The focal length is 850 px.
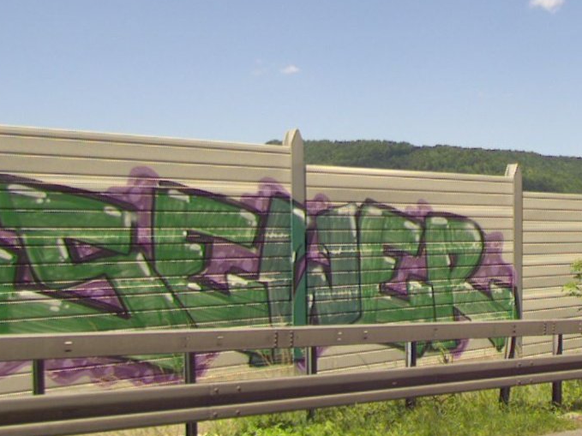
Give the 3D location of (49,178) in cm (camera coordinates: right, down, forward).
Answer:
(-230, -35, 854)

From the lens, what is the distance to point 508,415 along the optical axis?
29.3 feet

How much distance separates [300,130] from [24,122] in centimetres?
318

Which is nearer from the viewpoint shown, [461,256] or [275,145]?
[275,145]

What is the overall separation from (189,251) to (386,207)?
286 centimetres

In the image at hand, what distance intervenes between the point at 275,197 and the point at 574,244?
5820 mm

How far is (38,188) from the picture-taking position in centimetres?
843

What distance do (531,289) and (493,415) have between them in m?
4.01

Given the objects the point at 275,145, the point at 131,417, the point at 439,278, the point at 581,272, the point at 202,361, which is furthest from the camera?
the point at 581,272

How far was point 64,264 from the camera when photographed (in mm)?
8557

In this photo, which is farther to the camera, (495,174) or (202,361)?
(495,174)

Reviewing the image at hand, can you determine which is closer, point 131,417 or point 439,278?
point 131,417

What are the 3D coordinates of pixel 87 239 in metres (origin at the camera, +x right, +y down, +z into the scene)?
(-1.98, 0.22, 8.64)

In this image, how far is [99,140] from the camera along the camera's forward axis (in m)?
8.78

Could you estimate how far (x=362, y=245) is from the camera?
10.7m

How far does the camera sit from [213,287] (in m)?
9.48

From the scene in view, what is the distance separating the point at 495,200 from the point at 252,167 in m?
4.13

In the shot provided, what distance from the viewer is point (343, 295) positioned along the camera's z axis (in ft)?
34.5

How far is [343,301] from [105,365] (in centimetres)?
310

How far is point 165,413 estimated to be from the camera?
6933 mm

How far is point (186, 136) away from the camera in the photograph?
931 centimetres

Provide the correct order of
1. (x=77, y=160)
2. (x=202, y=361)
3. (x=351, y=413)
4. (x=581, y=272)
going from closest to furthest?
(x=351, y=413)
(x=77, y=160)
(x=202, y=361)
(x=581, y=272)

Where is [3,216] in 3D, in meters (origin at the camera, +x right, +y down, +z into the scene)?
(-2.64, 0.00, 8.25)
